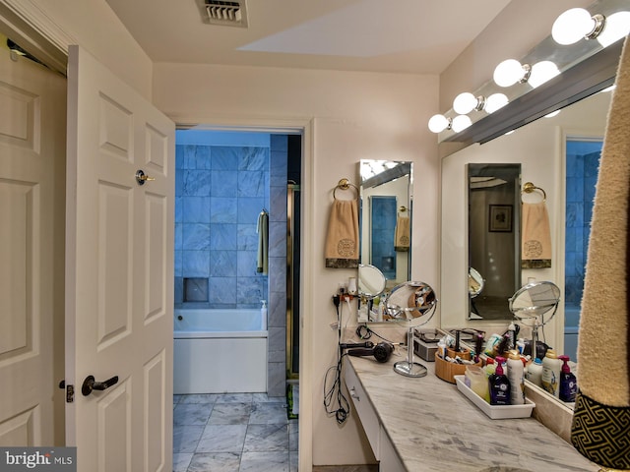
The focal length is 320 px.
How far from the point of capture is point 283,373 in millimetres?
2820

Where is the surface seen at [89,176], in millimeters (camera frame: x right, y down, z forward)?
(-761, -201, 1073)

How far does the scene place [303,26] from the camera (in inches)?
57.9

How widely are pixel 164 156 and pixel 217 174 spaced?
6.85ft

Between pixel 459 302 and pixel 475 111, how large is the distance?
978mm

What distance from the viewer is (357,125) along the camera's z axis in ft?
6.17

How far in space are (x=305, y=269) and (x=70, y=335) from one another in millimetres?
1112

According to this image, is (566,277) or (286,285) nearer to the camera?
(566,277)

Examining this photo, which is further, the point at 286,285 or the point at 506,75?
the point at 286,285

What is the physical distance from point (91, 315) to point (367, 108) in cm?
169

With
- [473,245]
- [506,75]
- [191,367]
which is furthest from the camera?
[191,367]

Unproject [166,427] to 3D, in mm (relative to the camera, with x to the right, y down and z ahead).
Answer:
(-802, 1037, 1726)

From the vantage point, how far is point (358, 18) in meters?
1.42

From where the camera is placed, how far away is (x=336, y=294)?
187cm

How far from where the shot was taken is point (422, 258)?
1934 millimetres

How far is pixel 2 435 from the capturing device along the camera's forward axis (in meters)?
1.02

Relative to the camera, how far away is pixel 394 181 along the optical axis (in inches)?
74.7

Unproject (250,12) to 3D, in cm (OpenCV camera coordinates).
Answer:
(-28, -97, 138)

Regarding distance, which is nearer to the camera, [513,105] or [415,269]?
[513,105]

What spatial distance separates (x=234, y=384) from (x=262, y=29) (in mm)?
2699

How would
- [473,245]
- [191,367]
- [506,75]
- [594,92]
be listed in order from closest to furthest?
[594,92] → [506,75] → [473,245] → [191,367]

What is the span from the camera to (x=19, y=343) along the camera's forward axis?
108 centimetres

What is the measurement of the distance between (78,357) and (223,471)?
1363mm
